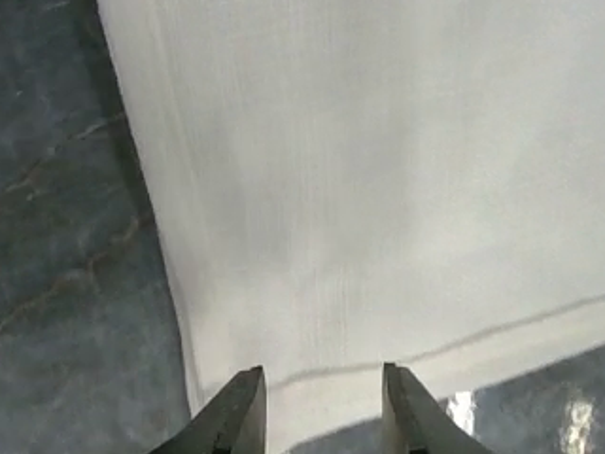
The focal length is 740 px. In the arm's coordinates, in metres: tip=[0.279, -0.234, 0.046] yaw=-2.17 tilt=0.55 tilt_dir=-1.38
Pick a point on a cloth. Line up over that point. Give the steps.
Cloth: pixel (484, 106)
Spot straight below the gripper: (266, 309)
Error right in the picture ≈ 0.055 m
Error up in the picture ≈ 0.044 m
Picture right, in the arm's axes = (cos(yaw), sin(yaw)) = (cos(-2.17), sin(-2.17)) = (-0.564, -0.826)
Picture up, in the arm's axes = (-sin(yaw), cos(yaw)) = (0.826, -0.564)
Move = error right × picture right + error up × picture up = 0.055 × (-0.564, -0.826) + 0.044 × (0.826, -0.564) = (0.005, -0.070) m
Target = tip + move = (0.279, -0.234) + (0.005, -0.070) = (0.284, -0.304) m
Length of the move = √(0.005² + (-0.070)²) = 0.070 m
Lined up before moving (within 0.02 m)? 0.070 ≥ 0.02, so no
